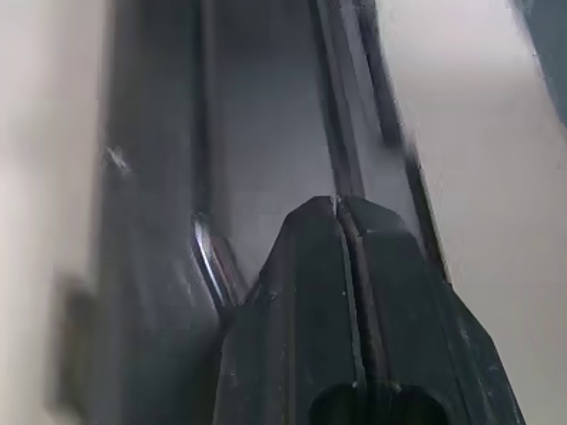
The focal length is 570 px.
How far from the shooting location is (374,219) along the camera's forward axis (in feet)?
0.258

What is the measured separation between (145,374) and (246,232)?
0.032m

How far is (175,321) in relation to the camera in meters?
0.096

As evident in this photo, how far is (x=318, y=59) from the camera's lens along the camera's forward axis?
140 millimetres

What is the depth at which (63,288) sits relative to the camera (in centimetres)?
11.3

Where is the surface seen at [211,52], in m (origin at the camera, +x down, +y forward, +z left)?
(-0.037, 0.129, 0.017)

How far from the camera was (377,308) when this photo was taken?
64mm

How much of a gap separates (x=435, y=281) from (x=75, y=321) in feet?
0.240

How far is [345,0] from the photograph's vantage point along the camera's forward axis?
154 mm

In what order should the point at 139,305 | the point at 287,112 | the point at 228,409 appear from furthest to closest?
the point at 287,112, the point at 139,305, the point at 228,409

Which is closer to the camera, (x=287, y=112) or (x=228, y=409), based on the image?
(x=228, y=409)

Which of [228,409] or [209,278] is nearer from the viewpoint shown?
[228,409]

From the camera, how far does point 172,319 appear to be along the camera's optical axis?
9.6 centimetres

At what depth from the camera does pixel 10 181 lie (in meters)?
0.121

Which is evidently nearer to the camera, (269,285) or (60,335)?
(269,285)

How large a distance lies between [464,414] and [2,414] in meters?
0.083

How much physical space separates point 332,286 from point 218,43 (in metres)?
0.083

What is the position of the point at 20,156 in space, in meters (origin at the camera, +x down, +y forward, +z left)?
(-0.012, 0.124, 0.058)

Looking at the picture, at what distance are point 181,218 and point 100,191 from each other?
1.6cm

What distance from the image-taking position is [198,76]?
12.4 centimetres

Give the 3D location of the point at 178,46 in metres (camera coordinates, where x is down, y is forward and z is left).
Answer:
(-0.038, 0.126, 0.024)

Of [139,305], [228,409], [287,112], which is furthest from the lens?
[287,112]
